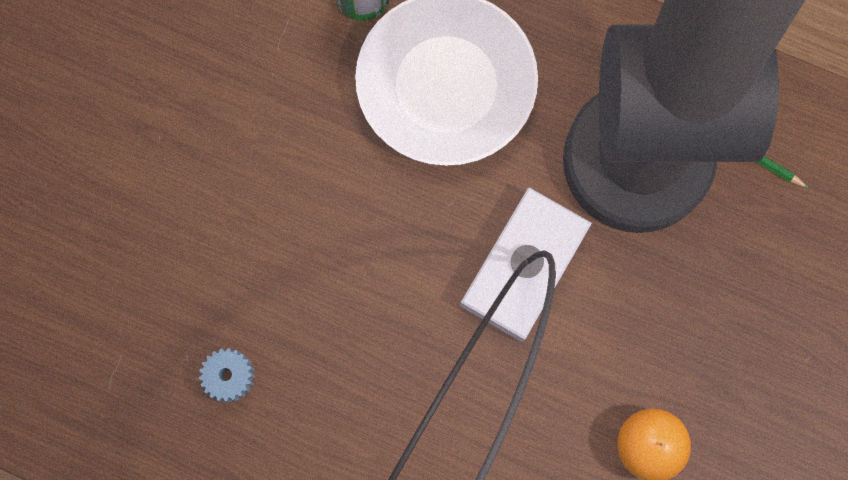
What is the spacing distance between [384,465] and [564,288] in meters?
0.23

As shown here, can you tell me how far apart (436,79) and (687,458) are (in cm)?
42.0

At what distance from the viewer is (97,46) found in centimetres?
107.2

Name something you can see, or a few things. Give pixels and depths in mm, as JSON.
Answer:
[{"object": "plate", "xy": [446, 79], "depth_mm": 1060}]

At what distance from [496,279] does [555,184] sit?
116 millimetres

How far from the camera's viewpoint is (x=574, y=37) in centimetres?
107.3

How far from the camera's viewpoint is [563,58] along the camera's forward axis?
3.507ft

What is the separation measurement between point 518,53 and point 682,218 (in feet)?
0.72

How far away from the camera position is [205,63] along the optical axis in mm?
1068

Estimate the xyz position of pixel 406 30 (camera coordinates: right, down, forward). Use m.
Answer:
(-0.017, -0.202, 1.062)

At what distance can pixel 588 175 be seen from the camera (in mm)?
1010

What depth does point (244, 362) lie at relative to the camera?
0.99 m

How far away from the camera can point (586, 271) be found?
40.45 inches

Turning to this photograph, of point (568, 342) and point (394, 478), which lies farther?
point (568, 342)

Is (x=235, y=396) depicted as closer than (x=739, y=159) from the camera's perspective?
No

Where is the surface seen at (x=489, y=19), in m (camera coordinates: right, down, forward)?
(0.063, -0.212, 1.058)

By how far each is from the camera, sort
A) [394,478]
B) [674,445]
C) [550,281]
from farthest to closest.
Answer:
[674,445] → [550,281] → [394,478]

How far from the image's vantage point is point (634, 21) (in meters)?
1.08
